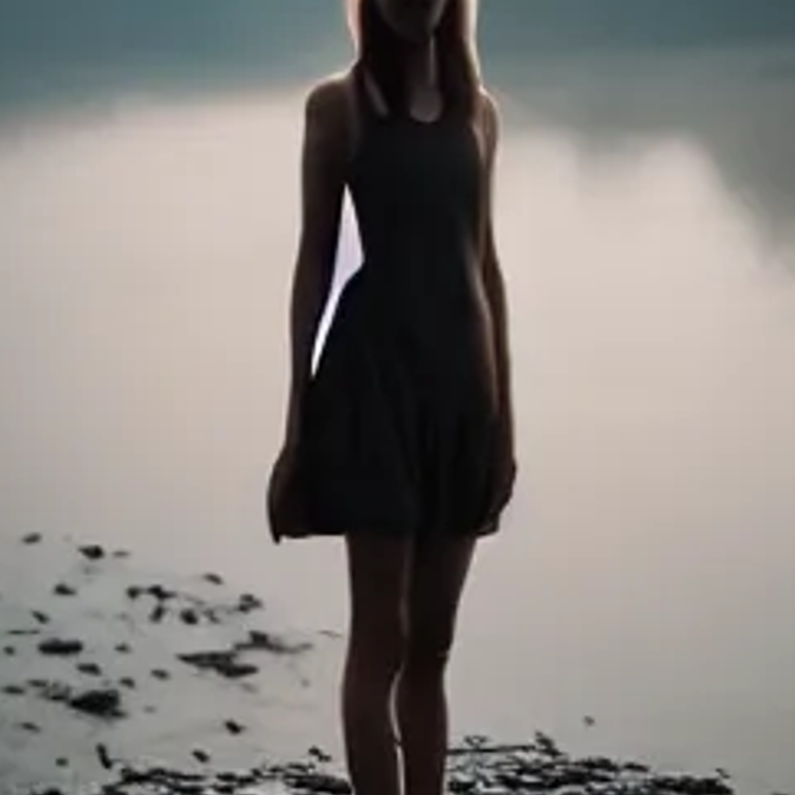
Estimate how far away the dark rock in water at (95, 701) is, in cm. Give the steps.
Endpoints: (69, 705), (121, 701)
Real size ≈ 11.3 cm
Size in the image = sqrt((121 - 69)^2 + (705 - 701)^2) = 52 px
Focal length ≈ 2320 px
Depth = focal length * real size / size in the image = 2320 * 11.3 / 52 = 504.2 cm
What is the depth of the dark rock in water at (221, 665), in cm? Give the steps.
Endpoints: (186, 663), (254, 664)
Real size ≈ 15.8 cm
Size in the image = sqrt((254 - 186)^2 + (664 - 663)^2) = 68 px
Depth = focal length * real size / size in the image = 2320 * 15.8 / 68 = 539.1 cm
